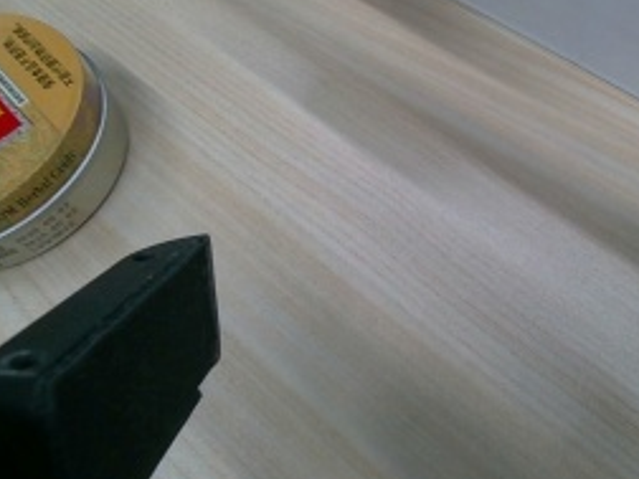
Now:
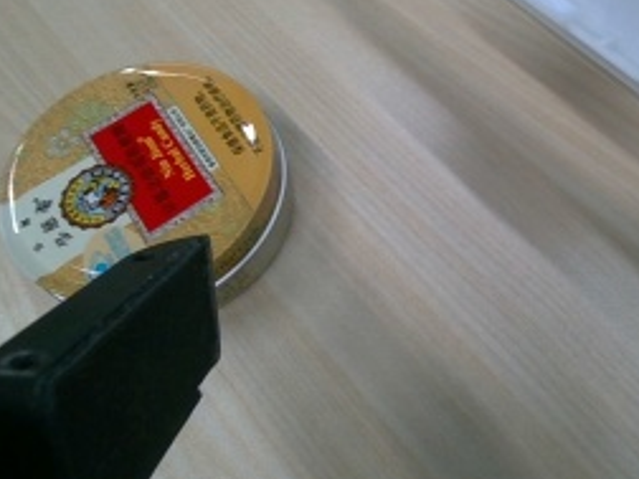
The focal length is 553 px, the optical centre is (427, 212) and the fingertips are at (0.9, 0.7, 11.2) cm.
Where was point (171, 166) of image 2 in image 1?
out of view
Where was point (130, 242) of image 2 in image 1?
out of view
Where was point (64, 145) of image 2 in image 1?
out of view
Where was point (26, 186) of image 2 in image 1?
out of view
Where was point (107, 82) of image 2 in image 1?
out of view
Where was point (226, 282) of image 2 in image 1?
[49, 214]
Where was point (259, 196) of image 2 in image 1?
[69, 121]
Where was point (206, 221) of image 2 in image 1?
[15, 152]
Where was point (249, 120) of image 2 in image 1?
[60, 56]
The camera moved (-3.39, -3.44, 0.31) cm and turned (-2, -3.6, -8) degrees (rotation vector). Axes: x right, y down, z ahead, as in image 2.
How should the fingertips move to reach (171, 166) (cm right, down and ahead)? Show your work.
Match in image 1: out of view, so can't triangulate
Estimated depth ≈ 14.0 cm
Right of the camera = (x - centre x) * depth / focal length = (171 - 427) * 14.0 / 553 = -6.5 cm
Down from the camera = (y - centre y) * depth / focal length = (166 - 212) * 14.0 / 553 = -1.2 cm
Offset = (right, down, depth) - fingertips = (-6.5, -1.2, 14.0) - (0.9, 0.7, 11.2) = (-7.4, -1.9, 2.8) cm
Between the fingers? no
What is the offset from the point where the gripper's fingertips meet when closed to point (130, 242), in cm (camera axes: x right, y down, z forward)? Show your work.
Match in image 1: out of view, so can't triangulate
Estimated depth ≈ 13.1 cm
Right of the camera = (x - centre x) * depth / focal length = (130 - 427) * 13.1 / 553 = -7.0 cm
Down from the camera = (y - centre y) * depth / focal length = (242 - 212) * 13.1 / 553 = 0.7 cm
Offset = (right, down, depth) - fingertips = (-7.0, 0.7, 13.1) - (0.9, 0.7, 11.2) = (-7.9, 0.0, 1.9) cm
Between the fingers? no
